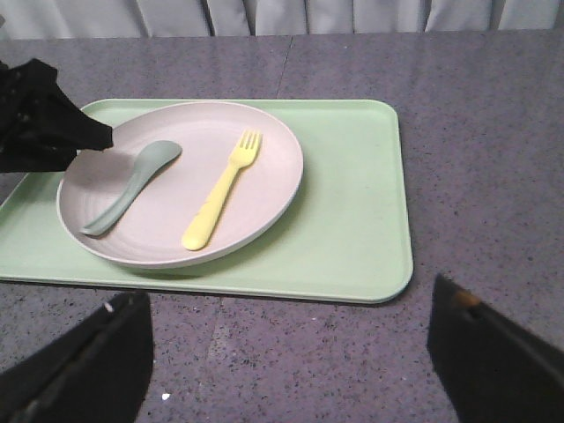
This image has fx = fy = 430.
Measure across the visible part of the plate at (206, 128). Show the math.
True size ≈ 22.1 cm
Opposite edges: (63, 225), (299, 146)
Size in pixels = √((299 - 63)² + (225 - 146)²) = 249 px
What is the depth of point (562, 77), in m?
0.52
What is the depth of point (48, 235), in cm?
40.1
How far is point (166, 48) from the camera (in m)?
0.67
